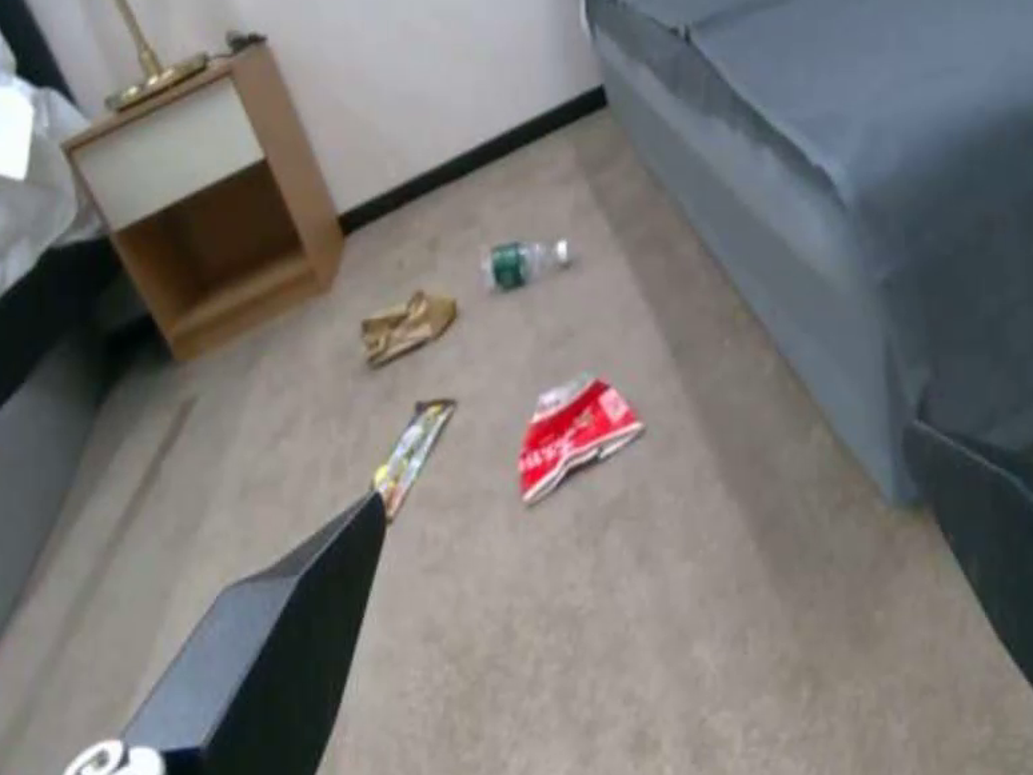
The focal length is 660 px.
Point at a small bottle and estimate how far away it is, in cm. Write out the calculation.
Position in the image: (514, 263)
Endpoints: (483, 272), (568, 251)
Span in the image = sqrt((568 - 483)**2 + (272 - 251)**2) = 88 px
Real span ~ 16.5 cm
Depth = focal length * real span / span in the image = 660 * 16.5 / 88 = 123.8 cm
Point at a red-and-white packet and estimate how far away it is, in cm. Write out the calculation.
Position in the image: (581, 423)
Endpoints: (519, 461), (621, 396)
Span in the image = sqrt((621 - 519)**2 + (461 - 396)**2) = 121 px
Real span ~ 14.7 cm
Depth = focal length * real span / span in the image = 660 * 14.7 / 121 = 80.2 cm
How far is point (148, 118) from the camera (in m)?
1.381
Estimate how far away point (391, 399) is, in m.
1.114
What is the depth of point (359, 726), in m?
0.664
